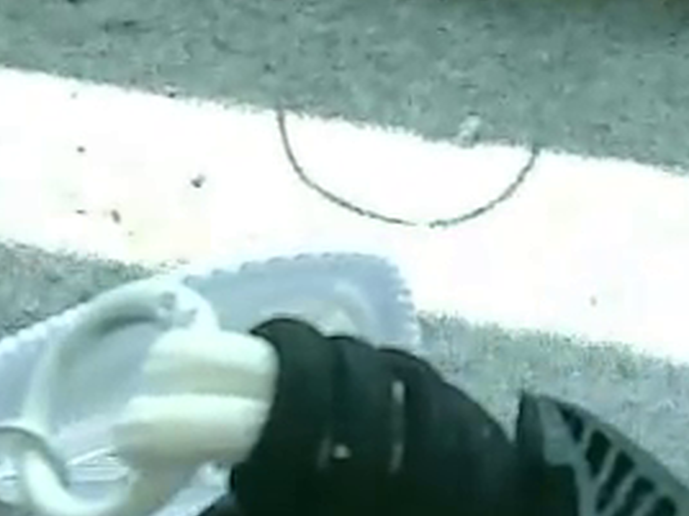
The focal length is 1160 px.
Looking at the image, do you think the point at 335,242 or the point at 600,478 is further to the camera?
the point at 335,242

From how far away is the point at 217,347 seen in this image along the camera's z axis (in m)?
0.11

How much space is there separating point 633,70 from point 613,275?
9.4cm

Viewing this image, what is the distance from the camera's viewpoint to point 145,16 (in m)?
0.42

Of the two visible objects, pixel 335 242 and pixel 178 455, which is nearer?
pixel 178 455

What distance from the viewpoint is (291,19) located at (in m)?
0.42

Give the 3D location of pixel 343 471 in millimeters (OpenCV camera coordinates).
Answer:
(0, 19, 108)

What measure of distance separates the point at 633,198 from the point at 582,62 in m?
0.06

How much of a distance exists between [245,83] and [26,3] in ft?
0.27

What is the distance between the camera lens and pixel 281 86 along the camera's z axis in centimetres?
40.6

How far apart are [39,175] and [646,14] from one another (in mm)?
227

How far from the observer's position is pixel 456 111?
40.4 cm

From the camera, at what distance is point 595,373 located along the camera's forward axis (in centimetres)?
34.9

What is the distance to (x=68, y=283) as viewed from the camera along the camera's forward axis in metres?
0.36

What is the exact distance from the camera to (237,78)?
407mm

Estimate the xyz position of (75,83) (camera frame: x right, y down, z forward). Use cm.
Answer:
(-8.8, -5.8, 40.2)

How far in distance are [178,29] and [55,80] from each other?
0.04 meters

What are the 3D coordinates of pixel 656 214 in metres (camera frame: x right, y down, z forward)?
(0.106, -0.015, 0.383)

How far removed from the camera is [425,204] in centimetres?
38.1
